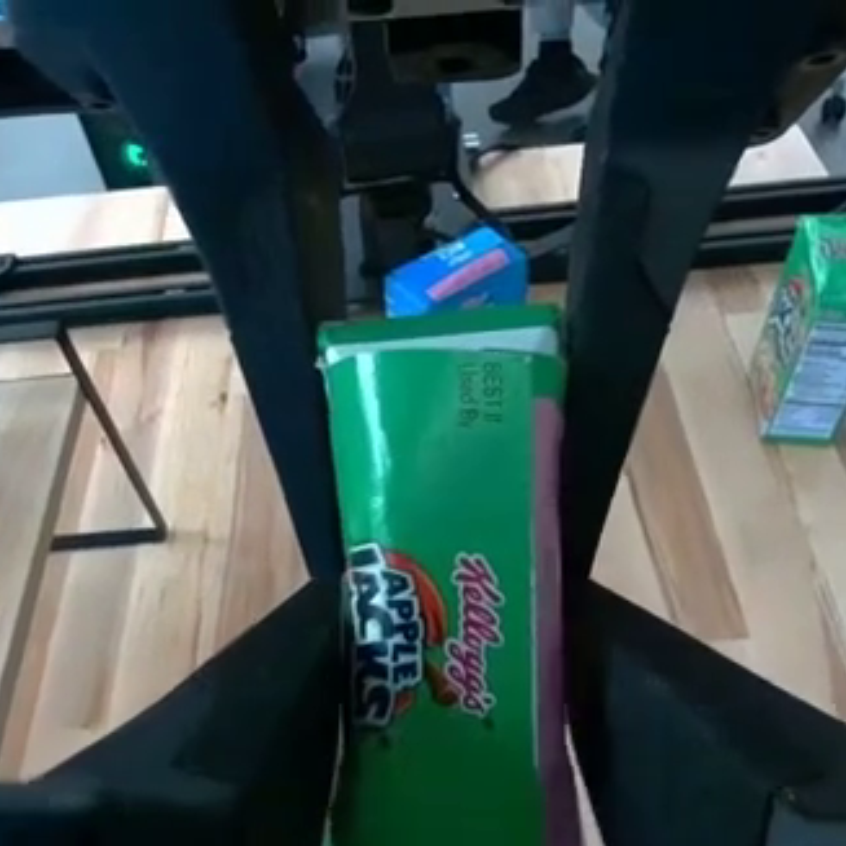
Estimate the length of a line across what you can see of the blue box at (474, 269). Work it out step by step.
Actual span ≈ 8.1 cm
Edges: (388, 279), (527, 263)
Span in pixels = √((527 - 388)² + (279 - 263)²) = 140 px
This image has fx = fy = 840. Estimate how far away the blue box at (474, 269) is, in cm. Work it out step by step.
Distance from the camera = focal length · actual span / span in pixels = 840 · 8.1 / 140 = 48.6 cm
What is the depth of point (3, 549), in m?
0.361
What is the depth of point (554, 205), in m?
0.688
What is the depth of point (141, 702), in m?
0.470
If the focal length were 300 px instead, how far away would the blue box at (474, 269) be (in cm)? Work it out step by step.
Distance from the camera = focal length · actual span / span in pixels = 300 · 8.1 / 140 = 17.4 cm
